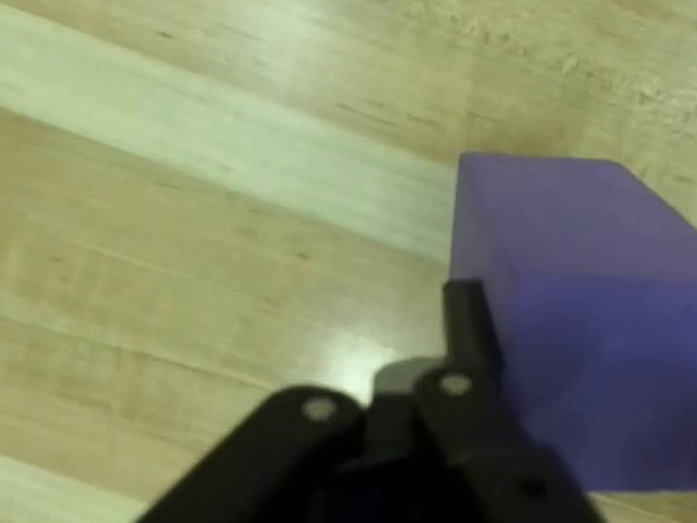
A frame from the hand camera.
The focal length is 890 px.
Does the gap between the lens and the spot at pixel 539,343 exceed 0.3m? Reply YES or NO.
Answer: NO.
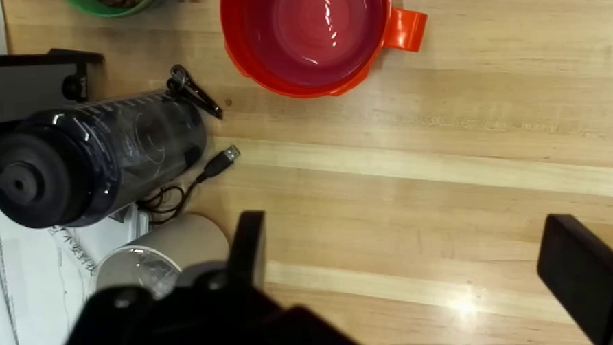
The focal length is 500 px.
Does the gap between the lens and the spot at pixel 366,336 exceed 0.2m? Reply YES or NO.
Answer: YES.
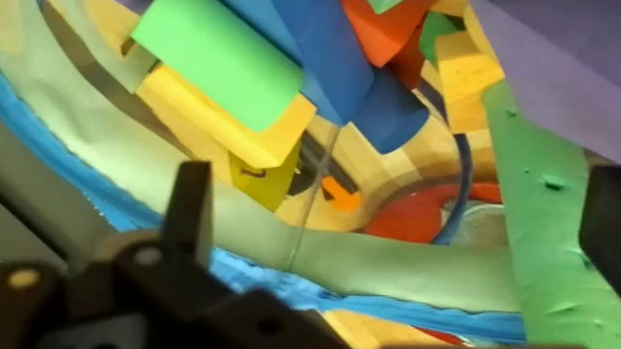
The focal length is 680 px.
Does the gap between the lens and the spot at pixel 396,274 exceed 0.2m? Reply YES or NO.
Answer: YES.
